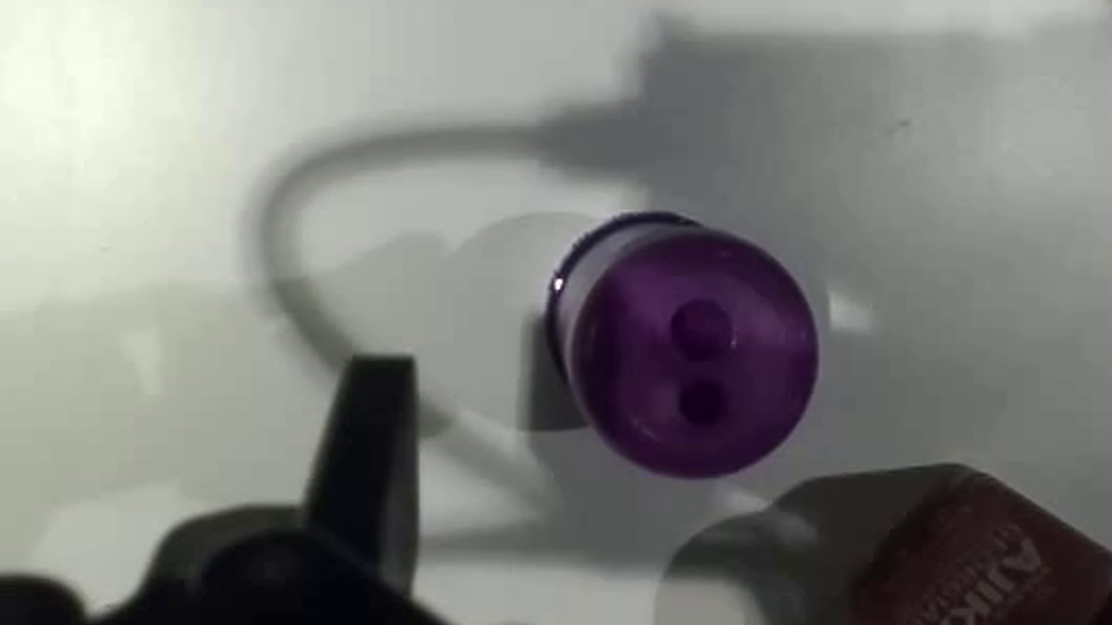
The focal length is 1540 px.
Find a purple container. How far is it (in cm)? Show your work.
Position in the image: (680, 326)
Edges: (636, 462), (720, 234)
Apparent size = √((720 - 636)² + (462 - 234)²) = 243 px
Actual size ≈ 4.4 cm
Distance = focal length × actual size / apparent size = 1540 × 4.4 / 243 = 27.9 cm
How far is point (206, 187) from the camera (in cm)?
32.5
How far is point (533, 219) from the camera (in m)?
0.330
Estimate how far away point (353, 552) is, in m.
0.121
